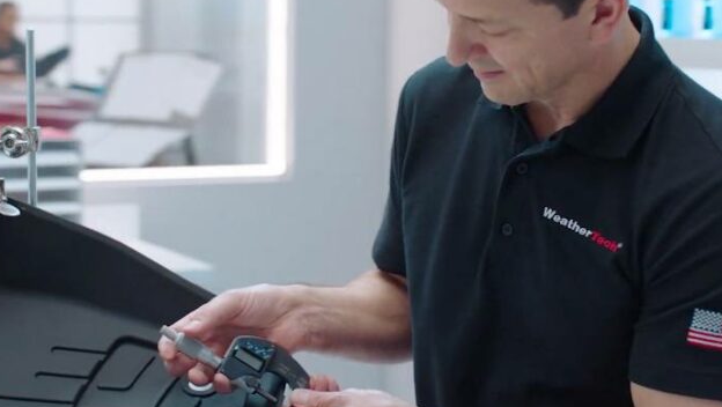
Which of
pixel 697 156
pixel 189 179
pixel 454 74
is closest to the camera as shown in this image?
pixel 697 156

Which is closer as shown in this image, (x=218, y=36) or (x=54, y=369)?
(x=54, y=369)

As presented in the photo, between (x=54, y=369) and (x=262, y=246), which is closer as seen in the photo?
(x=54, y=369)

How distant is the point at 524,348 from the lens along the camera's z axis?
1.45 m

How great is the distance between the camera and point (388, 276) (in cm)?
169

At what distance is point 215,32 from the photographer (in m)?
3.81

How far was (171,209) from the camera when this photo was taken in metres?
3.63

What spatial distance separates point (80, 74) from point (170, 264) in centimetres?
78

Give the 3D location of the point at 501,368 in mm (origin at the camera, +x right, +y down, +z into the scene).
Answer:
(144, 170, 1470)

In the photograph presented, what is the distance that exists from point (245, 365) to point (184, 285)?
14 cm

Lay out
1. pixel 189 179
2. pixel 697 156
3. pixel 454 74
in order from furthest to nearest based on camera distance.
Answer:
pixel 189 179 > pixel 454 74 > pixel 697 156

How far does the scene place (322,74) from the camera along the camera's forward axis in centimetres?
377

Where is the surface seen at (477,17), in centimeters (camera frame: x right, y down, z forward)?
(11, -17, 133)

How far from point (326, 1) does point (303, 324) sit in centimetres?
229

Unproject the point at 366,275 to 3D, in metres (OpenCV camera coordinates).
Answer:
(0.01, 0.09, 1.71)

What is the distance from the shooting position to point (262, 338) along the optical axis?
59.2 inches

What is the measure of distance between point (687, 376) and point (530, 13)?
1.17 ft

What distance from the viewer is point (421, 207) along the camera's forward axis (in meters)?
1.56

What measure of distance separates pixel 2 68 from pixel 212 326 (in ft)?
7.44

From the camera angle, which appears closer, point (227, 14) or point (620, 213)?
point (620, 213)

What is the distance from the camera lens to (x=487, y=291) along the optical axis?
1476 mm

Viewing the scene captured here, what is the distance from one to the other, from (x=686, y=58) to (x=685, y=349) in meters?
1.67

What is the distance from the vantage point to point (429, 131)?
5.19 ft
